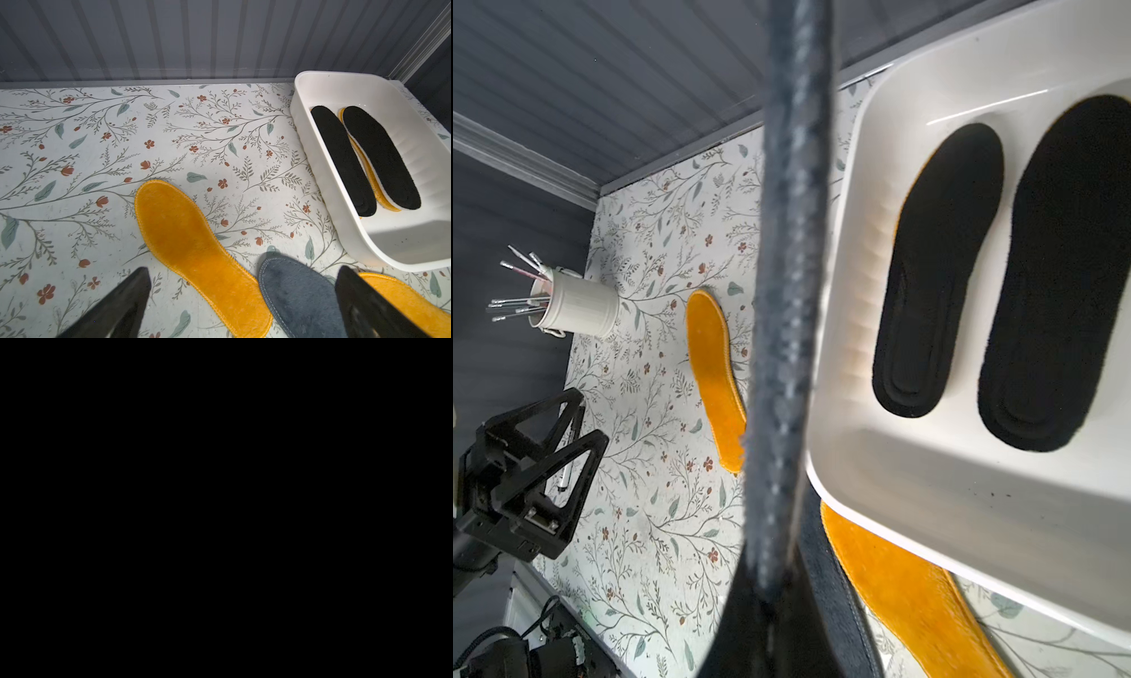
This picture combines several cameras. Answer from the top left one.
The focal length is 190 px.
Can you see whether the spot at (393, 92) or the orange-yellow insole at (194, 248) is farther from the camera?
The spot at (393, 92)
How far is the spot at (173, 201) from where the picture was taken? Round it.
Around 29 cm
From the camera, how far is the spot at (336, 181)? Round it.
Around 25 cm
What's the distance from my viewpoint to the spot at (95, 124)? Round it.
Around 35 cm
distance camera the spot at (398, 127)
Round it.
Around 37 cm
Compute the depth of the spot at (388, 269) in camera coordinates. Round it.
Around 26 cm
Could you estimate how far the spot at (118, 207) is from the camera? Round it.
Around 28 cm
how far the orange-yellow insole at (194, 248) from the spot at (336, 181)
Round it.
Around 21 cm
